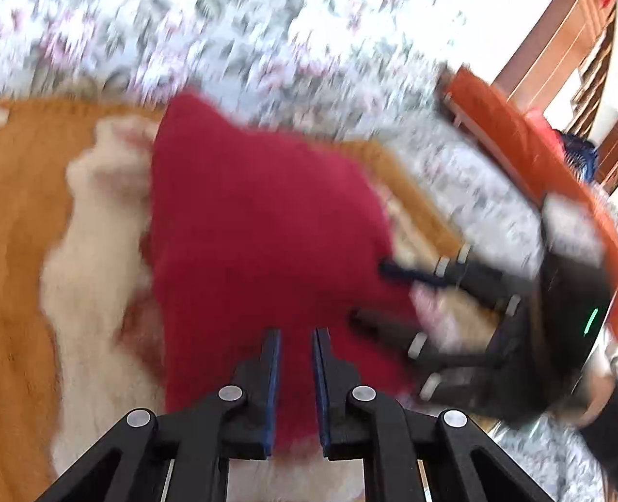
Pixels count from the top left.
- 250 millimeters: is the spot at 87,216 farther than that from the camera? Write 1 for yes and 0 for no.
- 0
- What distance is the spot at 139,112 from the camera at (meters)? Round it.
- 0.31 meters.
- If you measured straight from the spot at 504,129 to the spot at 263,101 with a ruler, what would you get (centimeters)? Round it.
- 42 centimeters.
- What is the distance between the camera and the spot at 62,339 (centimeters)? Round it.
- 10 centimeters.
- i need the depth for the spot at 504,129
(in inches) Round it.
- 17 inches.
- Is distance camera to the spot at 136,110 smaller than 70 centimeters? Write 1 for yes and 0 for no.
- 1
